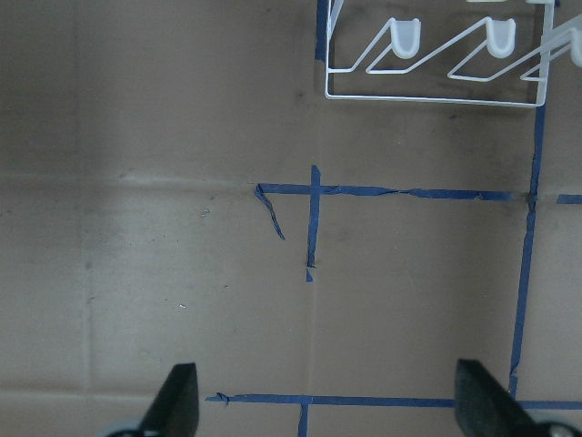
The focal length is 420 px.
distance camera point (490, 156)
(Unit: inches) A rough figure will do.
Point (490, 156) sits about 18 in away.
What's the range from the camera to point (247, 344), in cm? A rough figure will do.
Somewhere near 47 cm.
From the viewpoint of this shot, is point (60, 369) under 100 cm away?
Yes.
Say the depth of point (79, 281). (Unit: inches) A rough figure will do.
18 in, roughly.
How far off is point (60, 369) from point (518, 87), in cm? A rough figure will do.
I get 59 cm.
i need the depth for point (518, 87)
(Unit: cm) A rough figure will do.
44 cm, roughly.
